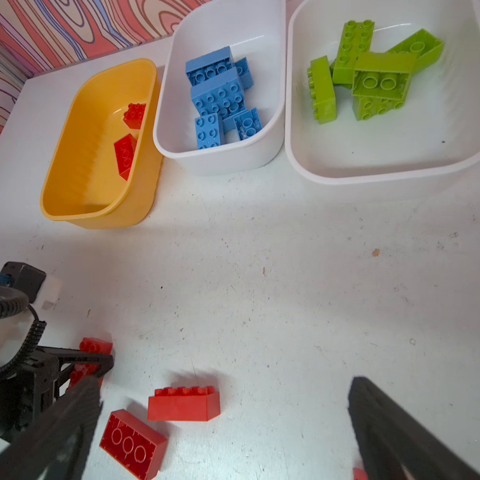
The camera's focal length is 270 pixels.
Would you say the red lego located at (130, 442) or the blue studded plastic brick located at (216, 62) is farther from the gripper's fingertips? blue studded plastic brick
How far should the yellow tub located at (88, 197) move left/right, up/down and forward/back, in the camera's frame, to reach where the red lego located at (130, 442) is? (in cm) 12.8 to the right, 25.3 down and 17.5 back
